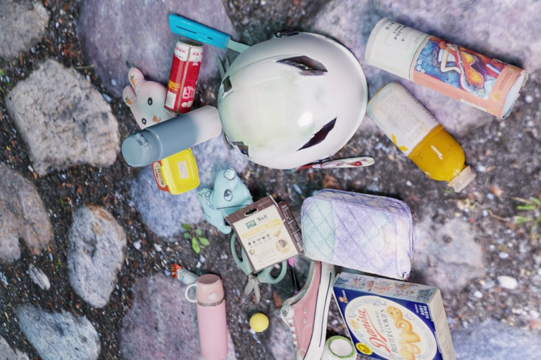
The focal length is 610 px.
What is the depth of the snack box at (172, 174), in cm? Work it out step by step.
Edges: (156, 183), (197, 165)
Real size across the view ≈ 9.3 cm
Size in pixels = √((197 - 156)² + (183 - 165)²) = 45 px
Distance = focal length × real size / size in pixels = 610 × 9.3 / 45 = 126.1 cm
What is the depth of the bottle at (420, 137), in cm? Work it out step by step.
Edges: (377, 92), (467, 185)
Real size across the view ≈ 19.3 cm
Size in pixels = √((467 - 377)² + (185 - 92)²) = 129 px
Distance = focal length × real size / size in pixels = 610 × 19.3 / 129 = 91.3 cm
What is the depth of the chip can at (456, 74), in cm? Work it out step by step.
Edges: (369, 36), (518, 96)
Real size across the view ≈ 22.4 cm
Size in pixels = √((518 - 369)² + (96 - 36)²) = 161 px
Distance = focal length × real size / size in pixels = 610 × 22.4 / 161 = 84.9 cm
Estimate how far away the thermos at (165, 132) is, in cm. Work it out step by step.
Edges: (122, 156), (219, 116)
Real size across the view ≈ 19.3 cm
Size in pixels = √((219 - 122)² + (156 - 116)²) = 105 px
Distance = focal length × real size / size in pixels = 610 × 19.3 / 105 = 112.1 cm
